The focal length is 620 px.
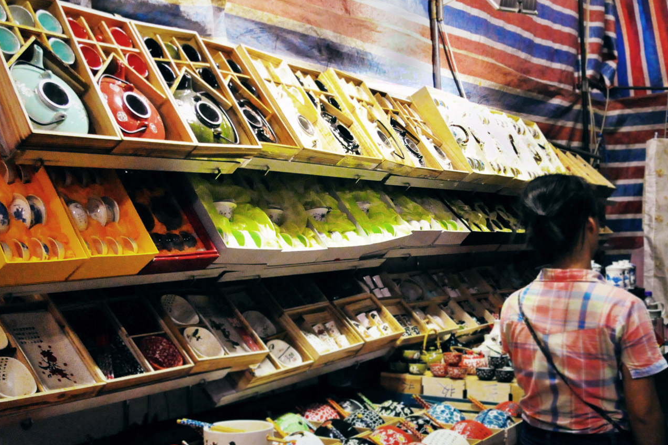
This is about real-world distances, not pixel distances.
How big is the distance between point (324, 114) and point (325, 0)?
1314 mm

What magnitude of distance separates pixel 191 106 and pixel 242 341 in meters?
0.88

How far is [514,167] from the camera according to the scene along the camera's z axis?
3.92 m

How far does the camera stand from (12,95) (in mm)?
1566

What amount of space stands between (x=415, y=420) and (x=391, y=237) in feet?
2.65

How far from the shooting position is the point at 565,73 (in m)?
6.32

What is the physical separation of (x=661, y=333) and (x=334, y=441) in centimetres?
282

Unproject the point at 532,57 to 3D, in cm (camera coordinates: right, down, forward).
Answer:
(191, -159, 586)

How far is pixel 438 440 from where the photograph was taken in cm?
232

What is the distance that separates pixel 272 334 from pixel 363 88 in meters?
1.44

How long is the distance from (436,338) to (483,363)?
1.13 ft

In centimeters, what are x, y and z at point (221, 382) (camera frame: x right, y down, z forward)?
(-42, 60, 235)

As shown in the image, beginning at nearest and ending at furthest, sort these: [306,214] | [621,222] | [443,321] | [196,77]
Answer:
[196,77] → [306,214] → [443,321] → [621,222]

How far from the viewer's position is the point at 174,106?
194 cm

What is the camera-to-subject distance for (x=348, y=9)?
13.1ft

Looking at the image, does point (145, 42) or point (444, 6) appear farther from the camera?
point (444, 6)

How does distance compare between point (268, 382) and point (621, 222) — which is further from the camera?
point (621, 222)

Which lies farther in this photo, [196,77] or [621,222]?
[621,222]

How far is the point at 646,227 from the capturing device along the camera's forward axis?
18.0 ft

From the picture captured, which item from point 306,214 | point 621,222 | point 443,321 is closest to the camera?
point 306,214

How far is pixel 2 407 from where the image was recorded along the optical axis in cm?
155

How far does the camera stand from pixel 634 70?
21.4 feet

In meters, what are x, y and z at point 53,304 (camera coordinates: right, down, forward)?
(-0.87, 0.26, 1.93)
